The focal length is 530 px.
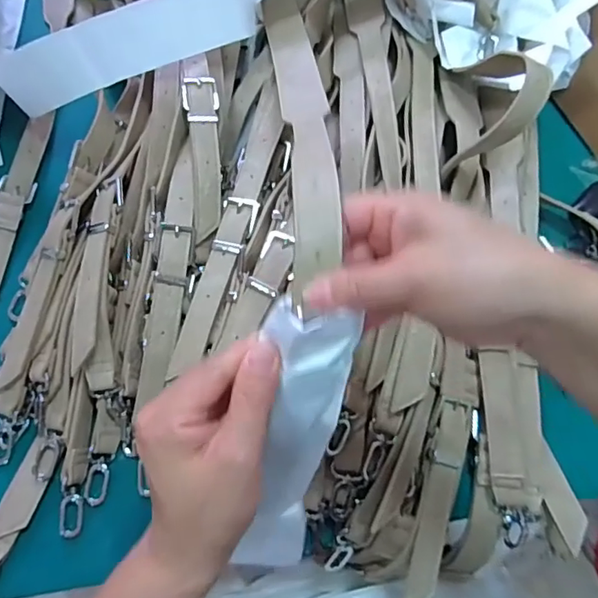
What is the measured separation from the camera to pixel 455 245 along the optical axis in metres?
0.244

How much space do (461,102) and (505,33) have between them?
103 mm

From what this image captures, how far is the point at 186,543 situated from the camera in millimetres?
258

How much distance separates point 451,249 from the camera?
244mm

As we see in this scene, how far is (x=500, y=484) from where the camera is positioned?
44.8 cm

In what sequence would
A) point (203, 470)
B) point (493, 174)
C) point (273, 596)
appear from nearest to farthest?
point (203, 470) → point (273, 596) → point (493, 174)

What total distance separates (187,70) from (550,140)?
42.1 centimetres

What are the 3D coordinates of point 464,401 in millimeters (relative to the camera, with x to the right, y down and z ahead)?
(128, 78, 452)

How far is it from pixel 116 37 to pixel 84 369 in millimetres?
302

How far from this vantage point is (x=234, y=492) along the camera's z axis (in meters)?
0.254

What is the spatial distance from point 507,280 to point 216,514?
0.551 feet

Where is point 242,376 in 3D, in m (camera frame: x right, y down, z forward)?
(-0.029, 0.036, 0.259)

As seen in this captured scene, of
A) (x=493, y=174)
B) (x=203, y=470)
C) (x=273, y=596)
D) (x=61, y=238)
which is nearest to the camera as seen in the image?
(x=203, y=470)

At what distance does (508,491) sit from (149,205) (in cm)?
36.7

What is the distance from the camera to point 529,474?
18.19 inches

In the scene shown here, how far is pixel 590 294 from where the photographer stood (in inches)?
9.30

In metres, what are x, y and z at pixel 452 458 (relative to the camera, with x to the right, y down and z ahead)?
(0.113, 0.118, 0.439)

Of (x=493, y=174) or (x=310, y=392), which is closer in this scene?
(x=310, y=392)

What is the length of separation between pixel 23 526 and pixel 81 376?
0.116 metres

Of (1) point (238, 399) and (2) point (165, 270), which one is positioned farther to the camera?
(2) point (165, 270)

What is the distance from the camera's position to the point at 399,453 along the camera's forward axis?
423mm

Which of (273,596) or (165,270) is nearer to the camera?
(165,270)

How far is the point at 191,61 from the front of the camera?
49.0 centimetres
